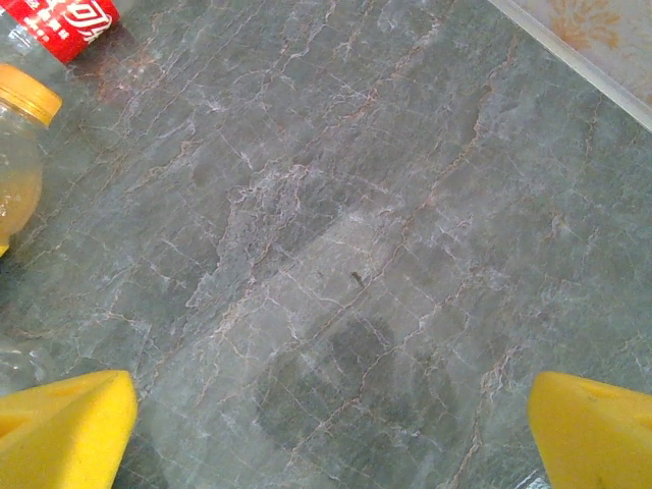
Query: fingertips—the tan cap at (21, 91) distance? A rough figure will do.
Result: My estimate: 22 cm.
